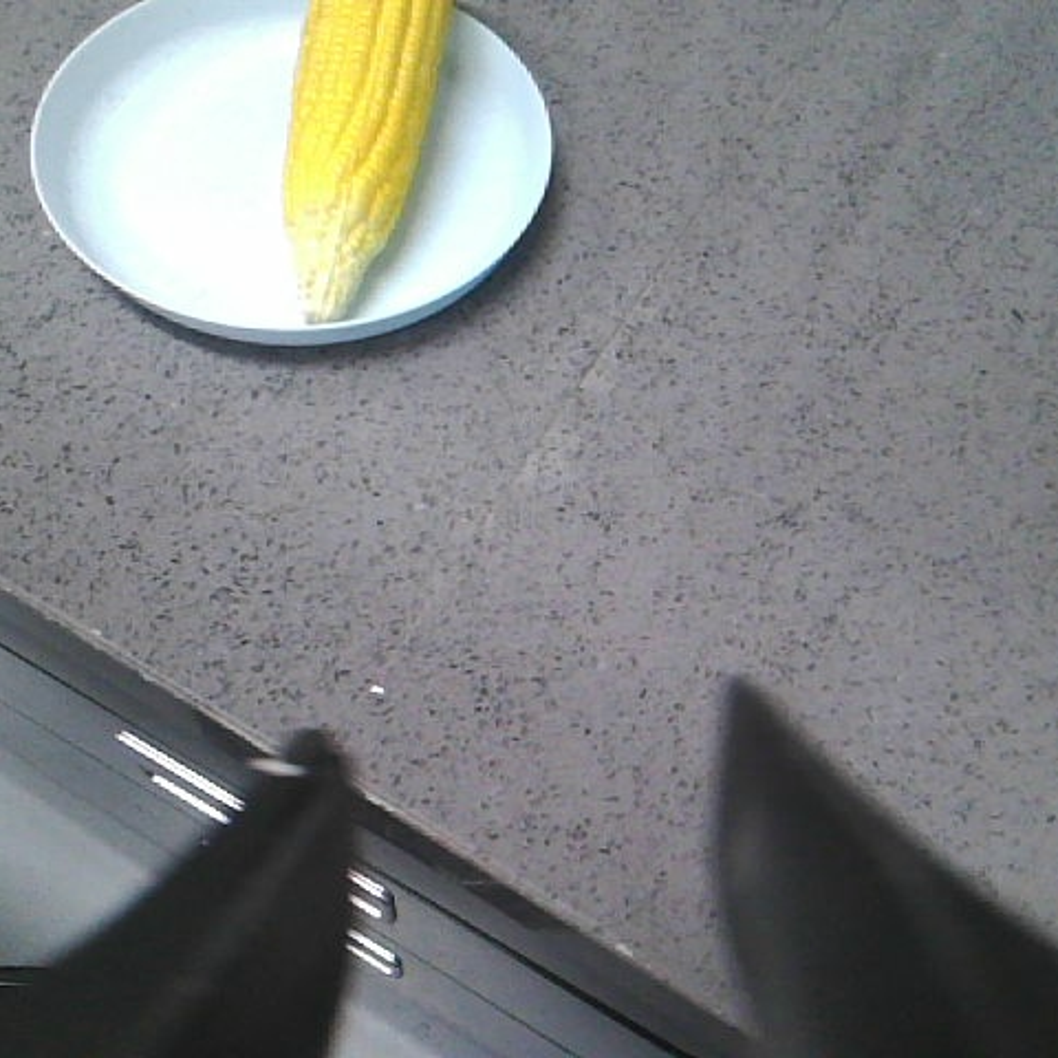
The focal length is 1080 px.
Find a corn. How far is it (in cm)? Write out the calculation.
Location: (366, 67)
Opposite edges: (289, 142), (414, 167)
Size in the image = sqrt((414 - 289)^2 + (167 - 142)^2) = 127 px
True size: about 4.4 cm
Depth = focal length * true size / size in the image = 1080 * 4.4 / 127 = 37.4 cm
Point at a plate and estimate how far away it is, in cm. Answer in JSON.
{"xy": [162, 120], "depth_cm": 41.8}
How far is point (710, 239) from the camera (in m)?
0.414
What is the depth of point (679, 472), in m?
0.360
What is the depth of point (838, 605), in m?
0.340
